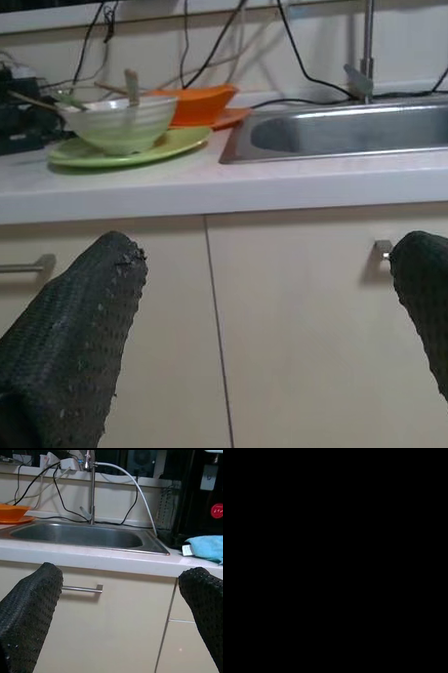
Q: Which is further into the scene, the point at (371, 44) or the point at (356, 349)?
Options: the point at (356, 349) | the point at (371, 44)
A: the point at (371, 44)
Q: Could you estimate how far the point at (81, 86) is from the camera?
Options: 25.5 in | 36.8 in | 17.6 in
A: 36.8 in
Q: Given the point at (285, 422) and the point at (214, 131), return the one closer to the camera.
Options: the point at (214, 131) | the point at (285, 422)
A: the point at (285, 422)
Q: How far is the point at (414, 281) from where the picture was taken?
Options: 7.3 in | 14.9 in | 3.6 in
A: 3.6 in
